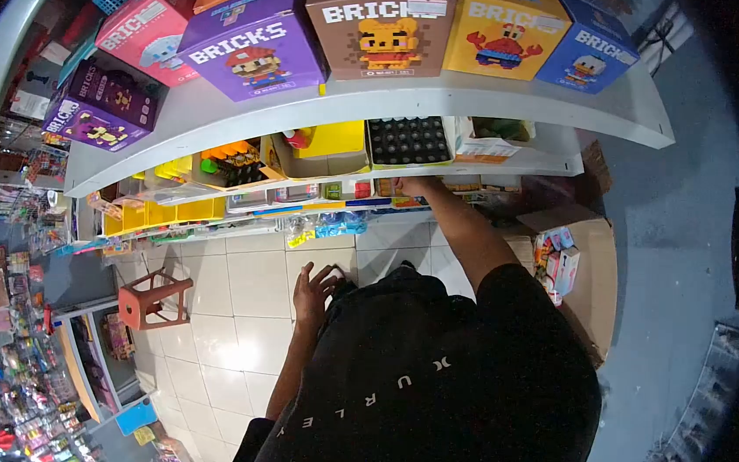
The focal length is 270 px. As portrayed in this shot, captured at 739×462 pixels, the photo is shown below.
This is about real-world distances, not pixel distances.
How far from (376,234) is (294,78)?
48.53 inches

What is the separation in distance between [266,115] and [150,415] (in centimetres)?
291.7

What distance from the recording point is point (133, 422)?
4.034ft

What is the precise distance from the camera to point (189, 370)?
1.489 m

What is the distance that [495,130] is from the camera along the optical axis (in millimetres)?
296

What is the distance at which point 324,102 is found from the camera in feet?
0.626

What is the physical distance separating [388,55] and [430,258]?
131.0cm

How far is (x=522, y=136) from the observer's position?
306mm

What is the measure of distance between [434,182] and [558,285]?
27.52 inches

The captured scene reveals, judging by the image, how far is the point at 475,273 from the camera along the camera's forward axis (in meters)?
0.377

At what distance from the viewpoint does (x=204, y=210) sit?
770 mm

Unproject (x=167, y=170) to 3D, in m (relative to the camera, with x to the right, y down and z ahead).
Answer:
(-0.347, -0.114, 0.364)

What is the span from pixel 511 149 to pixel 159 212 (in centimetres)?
100.2

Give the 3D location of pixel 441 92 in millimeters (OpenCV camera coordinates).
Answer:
(56, -105, 180)

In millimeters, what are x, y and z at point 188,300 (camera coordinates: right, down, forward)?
(-1244, 471, 1504)

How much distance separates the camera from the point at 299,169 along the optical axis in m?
0.427

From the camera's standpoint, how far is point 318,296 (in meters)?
0.586

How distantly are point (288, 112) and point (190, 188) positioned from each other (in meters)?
0.339
